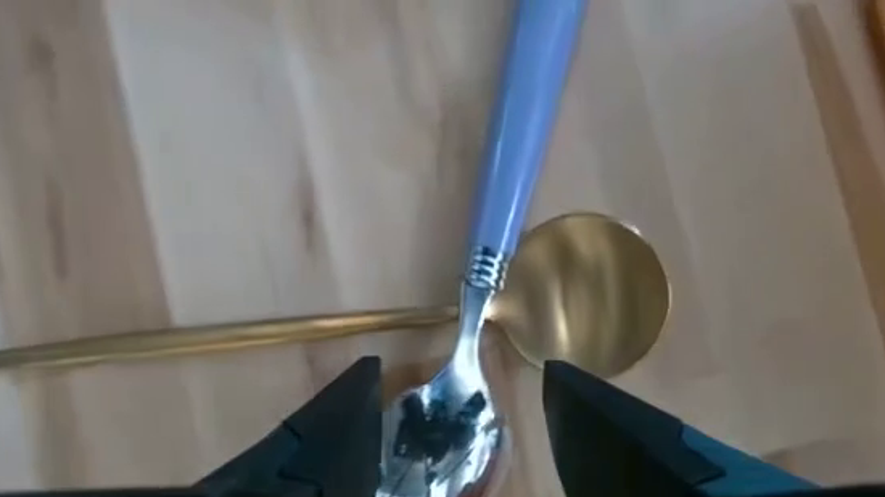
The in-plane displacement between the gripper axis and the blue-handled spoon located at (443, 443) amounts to 1cm left and 2cm down.
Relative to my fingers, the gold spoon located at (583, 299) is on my right.
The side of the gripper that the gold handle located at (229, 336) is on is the left.
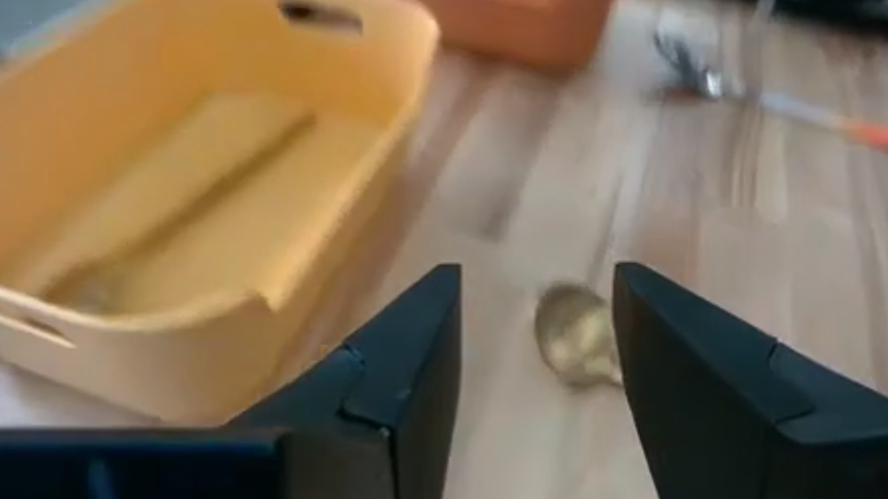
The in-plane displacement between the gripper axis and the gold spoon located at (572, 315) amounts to 2cm right and 8cm down.
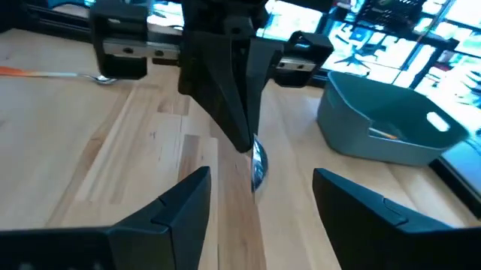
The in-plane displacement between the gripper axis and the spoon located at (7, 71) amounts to 33cm left and 2cm up.
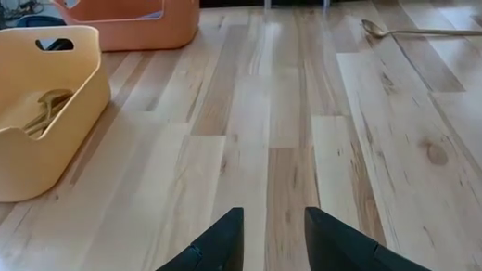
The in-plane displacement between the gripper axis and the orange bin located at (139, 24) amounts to 17cm left and 10cm up.
